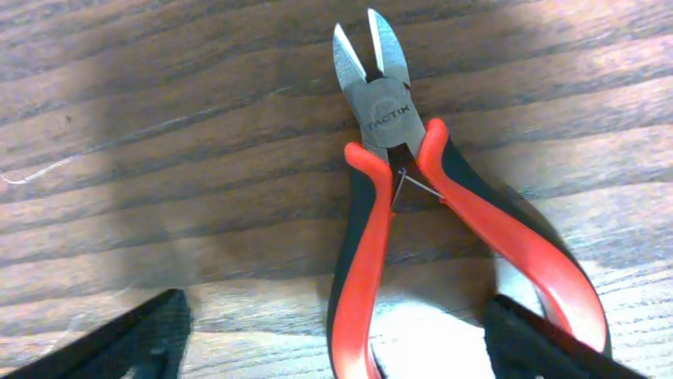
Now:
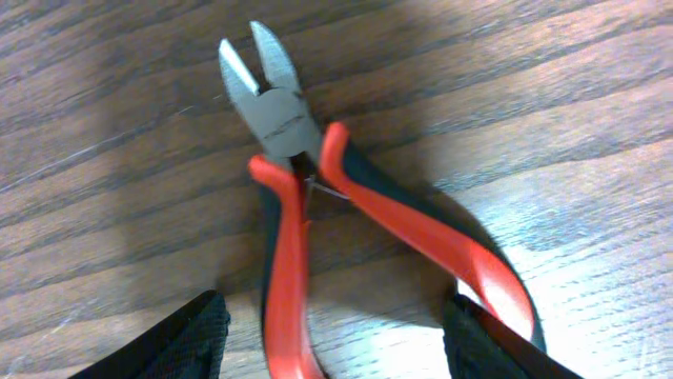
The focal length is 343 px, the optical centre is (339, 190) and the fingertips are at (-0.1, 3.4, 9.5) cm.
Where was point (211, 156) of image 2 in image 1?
[299, 138]
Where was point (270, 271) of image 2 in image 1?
[353, 256]
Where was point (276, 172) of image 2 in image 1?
[373, 160]
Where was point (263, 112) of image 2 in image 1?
[370, 100]
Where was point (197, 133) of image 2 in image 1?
[289, 114]
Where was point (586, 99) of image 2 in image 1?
out of view
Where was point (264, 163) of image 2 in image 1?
[362, 151]
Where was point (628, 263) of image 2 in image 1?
out of view
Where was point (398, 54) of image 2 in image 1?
[501, 57]
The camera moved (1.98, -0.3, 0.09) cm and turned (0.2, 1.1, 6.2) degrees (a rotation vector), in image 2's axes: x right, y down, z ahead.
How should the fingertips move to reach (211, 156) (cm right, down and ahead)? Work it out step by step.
Same point in image 1: (299, 138)
Lens distortion: small
With the camera's turn undone = (299, 138) rotated by (-0.2, -1.1, -6.2) degrees = (287, 144)
Parallax in x = 287 - 211 = 76 px
Pixels from centre = 287 - 339 = -52 px
Depth = (focal length * move right - pixels from centre * move ahead) / parallax = (343 * 1.98 - (-52) * 0.09) / 76 = (679.14 - (-4.68)) / 76 = 683.82 / 76 = 9.0 cm
Right of the camera = (x - centre x) * depth / focal length = (211 - 339) * 9.0 / 343 = -3.4 cm
Down from the camera = (y - centre y) * depth / focal length = (156 - 190) * 9.0 / 343 = -0.9 cm
From the fingertips = (right, down, depth) - fingertips = (-3.4, -0.9, 9.0) - (-0.1, 3.4, 9.5) = (-3.3, -4.3, -0.5) cm
Is that point where the fingertips would close? no
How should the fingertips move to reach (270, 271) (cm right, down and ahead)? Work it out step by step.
Same point in image 1: (353, 256)
Lens distortion: small
With the camera's turn undone = (353, 256) rotated by (-0.2, -1.1, -6.2) degrees = (354, 256)
Parallax in x = 354 - 270 = 84 px
Pixels from centre = 354 - 339 = 15 px
Depth = (focal length * move right - pixels from centre * move ahead) / parallax = (343 * 1.98 - 15 * 0.09) / 84 = (679.14 - 1.35) / 84 = 677.79 / 84 = 8.1 cm
Right of the camera = (x - centre x) * depth / focal length = (270 - 339) * 8.1 / 343 = -1.6 cm
Down from the camera = (y - centre y) * depth / focal length = (271 - 190) * 8.1 / 343 = 1.9 cm
From the fingertips = (right, down, depth) - fingertips = (-1.6, 1.9, 8.1) - (-0.1, 3.4, 9.5) = (-1.5, -1.5, -1.4) cm
Is that point where the fingertips would close? no
